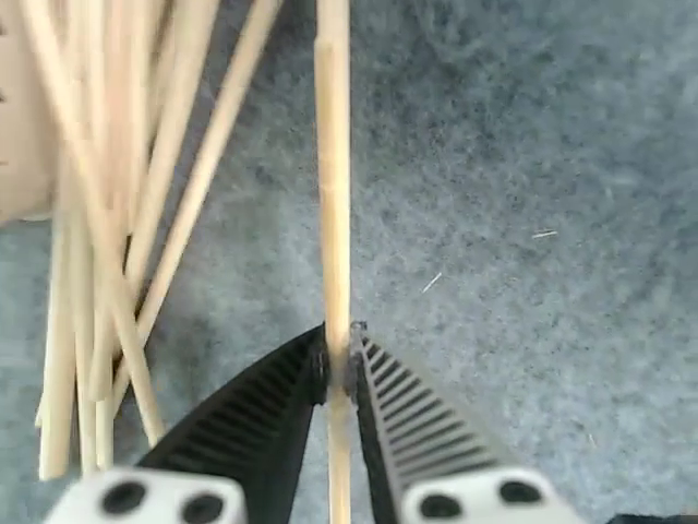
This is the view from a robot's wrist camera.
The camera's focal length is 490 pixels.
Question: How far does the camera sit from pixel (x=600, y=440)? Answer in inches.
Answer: 6.5 in from the camera.

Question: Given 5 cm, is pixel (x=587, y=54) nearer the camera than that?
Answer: no

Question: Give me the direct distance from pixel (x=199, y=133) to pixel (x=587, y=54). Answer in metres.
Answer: The distance is about 0.109 m.

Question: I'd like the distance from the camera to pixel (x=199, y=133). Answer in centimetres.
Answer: Roughly 14.7 cm from the viewpoint.

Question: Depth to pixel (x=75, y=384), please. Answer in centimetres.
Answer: About 17.8 cm.

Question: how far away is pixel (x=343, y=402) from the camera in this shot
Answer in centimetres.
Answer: Roughly 13.4 cm.

